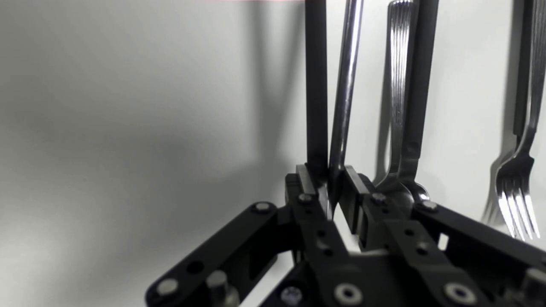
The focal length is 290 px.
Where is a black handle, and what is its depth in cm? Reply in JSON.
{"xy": [317, 85], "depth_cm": 15.5}
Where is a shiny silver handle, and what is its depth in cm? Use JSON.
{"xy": [347, 85], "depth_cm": 15.0}
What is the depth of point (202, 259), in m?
0.092
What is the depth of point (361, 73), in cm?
19.6
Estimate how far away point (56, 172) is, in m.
0.212
